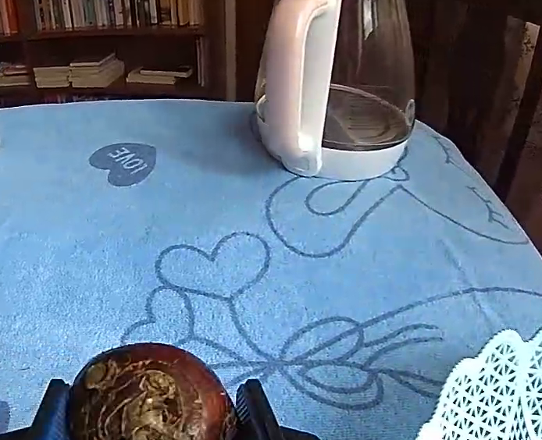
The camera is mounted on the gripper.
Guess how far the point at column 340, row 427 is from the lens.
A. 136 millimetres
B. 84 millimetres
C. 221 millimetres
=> C. 221 millimetres
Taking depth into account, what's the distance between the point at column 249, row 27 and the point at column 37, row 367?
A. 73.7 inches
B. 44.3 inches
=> A. 73.7 inches
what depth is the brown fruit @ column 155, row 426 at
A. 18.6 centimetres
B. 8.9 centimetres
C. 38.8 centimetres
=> B. 8.9 centimetres
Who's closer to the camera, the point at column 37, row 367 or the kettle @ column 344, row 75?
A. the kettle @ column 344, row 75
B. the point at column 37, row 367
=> B. the point at column 37, row 367
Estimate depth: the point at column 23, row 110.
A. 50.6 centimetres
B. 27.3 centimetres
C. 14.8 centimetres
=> A. 50.6 centimetres
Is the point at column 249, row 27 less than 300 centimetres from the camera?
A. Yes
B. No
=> A. Yes
